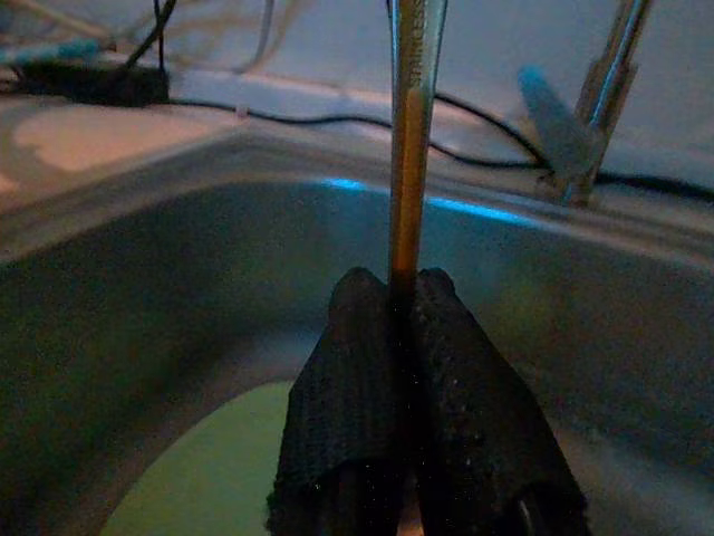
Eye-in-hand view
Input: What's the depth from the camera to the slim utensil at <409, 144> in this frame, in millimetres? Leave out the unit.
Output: 81
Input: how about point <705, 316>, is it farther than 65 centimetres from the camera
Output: no
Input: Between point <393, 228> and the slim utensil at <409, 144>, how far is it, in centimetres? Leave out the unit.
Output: 1.6
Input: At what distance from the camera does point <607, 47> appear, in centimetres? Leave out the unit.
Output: 26.5
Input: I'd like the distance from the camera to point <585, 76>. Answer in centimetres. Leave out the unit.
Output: 30.4
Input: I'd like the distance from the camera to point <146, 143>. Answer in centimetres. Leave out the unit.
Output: 35.4
